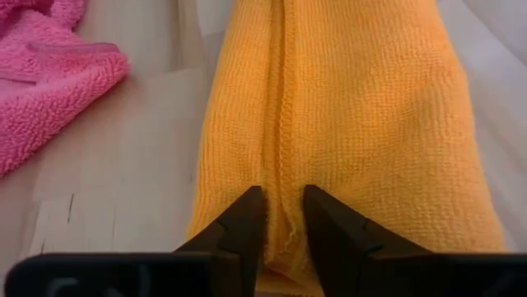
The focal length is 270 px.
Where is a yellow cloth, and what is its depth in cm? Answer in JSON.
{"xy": [339, 115], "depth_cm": 11.4}
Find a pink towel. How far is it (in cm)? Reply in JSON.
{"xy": [59, 71], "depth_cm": 14.6}
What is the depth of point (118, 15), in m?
0.17
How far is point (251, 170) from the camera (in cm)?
11.0
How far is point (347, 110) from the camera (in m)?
0.11
